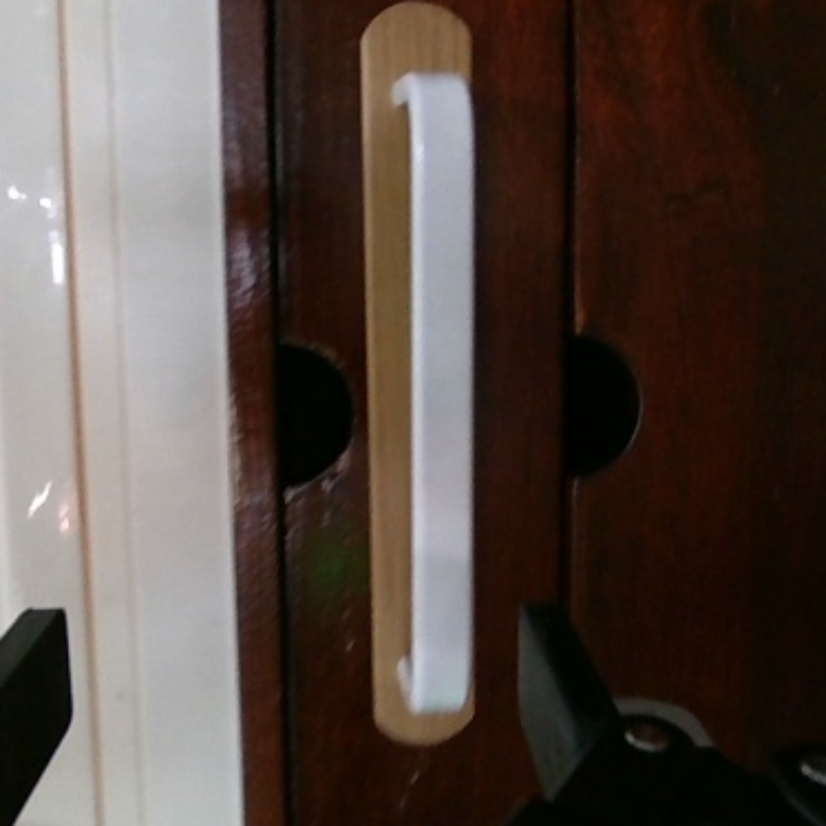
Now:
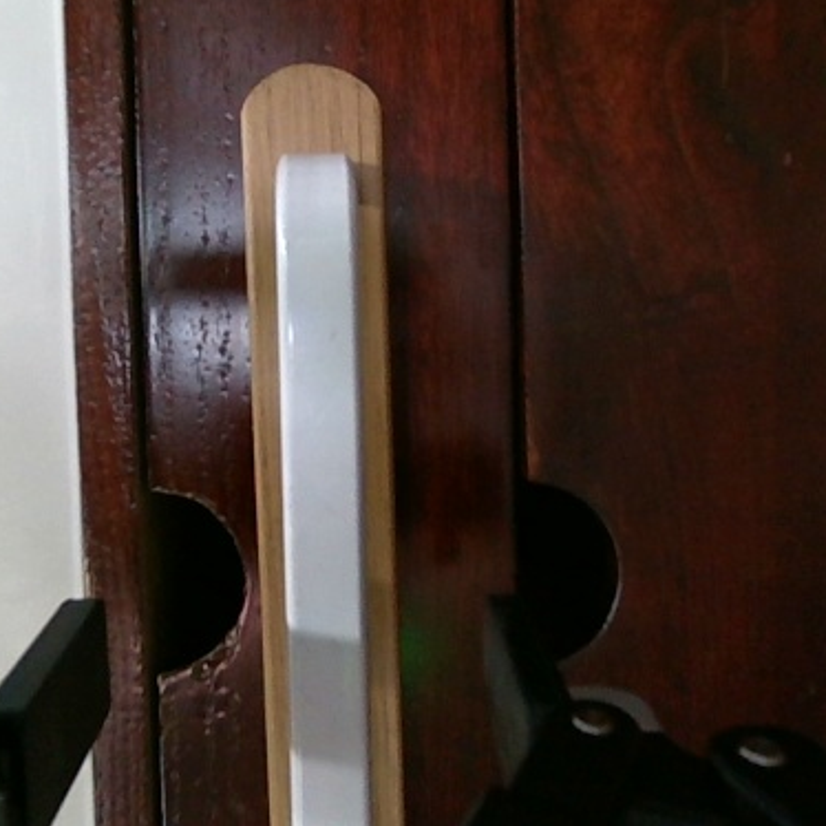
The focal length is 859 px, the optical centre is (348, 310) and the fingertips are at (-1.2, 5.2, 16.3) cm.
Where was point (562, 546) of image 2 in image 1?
[597, 386]
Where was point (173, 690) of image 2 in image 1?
[298, 498]
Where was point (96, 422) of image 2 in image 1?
[240, 289]
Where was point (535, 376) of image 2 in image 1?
[583, 255]
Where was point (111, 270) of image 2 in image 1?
[254, 167]
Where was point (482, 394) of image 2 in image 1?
[541, 268]
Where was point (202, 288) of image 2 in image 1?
[327, 184]
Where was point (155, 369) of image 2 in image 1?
[288, 247]
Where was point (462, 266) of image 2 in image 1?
[529, 167]
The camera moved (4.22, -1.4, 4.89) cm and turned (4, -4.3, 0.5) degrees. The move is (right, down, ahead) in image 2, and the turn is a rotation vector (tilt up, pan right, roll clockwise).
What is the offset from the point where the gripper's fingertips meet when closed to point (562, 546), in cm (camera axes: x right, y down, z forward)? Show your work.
Match in image 1: (597, 386)
Lens distortion: small
Corrected for the turn = (597, 386) rotated by (-4, 4.3, -0.5) degrees = (672, 447)
Shift in x = 672 - 562 = 110 px
Pixels from centre = 672 - 348 = 324 px
Depth = (focal length * move right - pixels from centre * move ahead) / shift = (859 * 4.22 - 324 * 4.89) / 110 = (3624.98 - 1584.36) / 110 = 2040.62 / 110 = 18.6 cm
Right of the camera = (x - centre x) * depth / focal length = (562 - 348) * 18.6 / 859 = 4.6 cm
Down from the camera = (y - centre y) * depth / focal length = (546 - 310) * 18.6 / 859 = 5.1 cm
From the fingertips = (right, down, depth) - fingertips = (4.6, 5.1, 18.6) - (-1.2, 5.2, 16.3) = (5.8, -0.1, 2.3) cm
If I closed now, would that point be between the fingertips? no
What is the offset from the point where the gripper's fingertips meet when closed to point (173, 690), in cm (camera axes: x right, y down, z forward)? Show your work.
Match in image 1: (298, 498)
Lens distortion: small
Corrected for the turn = (298, 498) rotated by (-4, 4.3, -0.5) degrees = (364, 562)
Shift in x = 364 - 173 = 191 px
Pixels from centre = 364 - 348 = 16 px
Depth = (focal length * move right - pixels from centre * move ahead) / shift = (859 * 4.22 - 16 * 4.89) / 191 = (3624.98 - 78.24) / 191 = 3546.74 / 191 = 18.6 cm
Right of the camera = (x - centre x) * depth / focal length = (173 - 348) * 18.6 / 859 = -3.8 cm
Down from the camera = (y - centre y) * depth / focal length = (690 - 310) * 18.6 / 859 = 8.2 cm
From the fingertips = (right, down, depth) - fingertips = (-3.8, 8.2, 18.6) - (-1.2, 5.2, 16.3) = (-2.6, 3.0, 2.3) cm
If I closed now, would that point be between the fingertips? no
